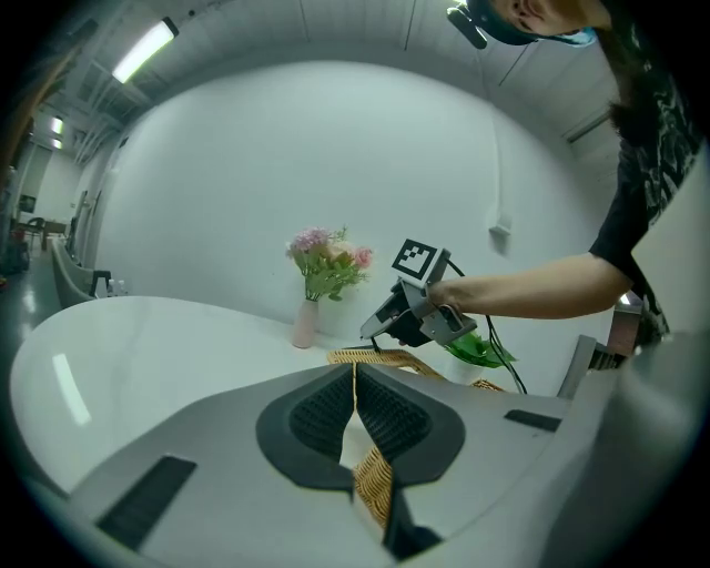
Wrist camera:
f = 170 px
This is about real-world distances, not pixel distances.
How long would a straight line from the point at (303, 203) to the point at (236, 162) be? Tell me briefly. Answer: approx 41.5cm
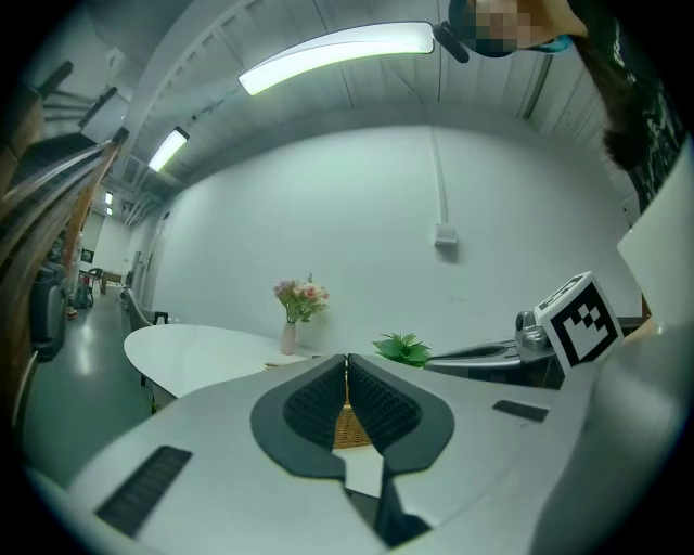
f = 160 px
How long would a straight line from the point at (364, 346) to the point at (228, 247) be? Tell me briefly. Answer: approx 116.3cm
